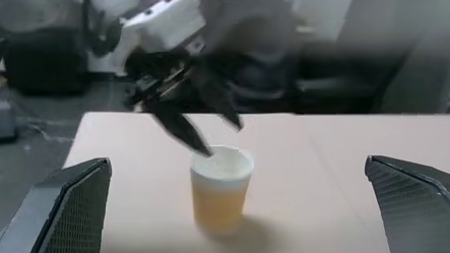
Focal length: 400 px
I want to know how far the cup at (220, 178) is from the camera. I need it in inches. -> approximately 16.7 in
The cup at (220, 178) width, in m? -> approximately 0.059 m
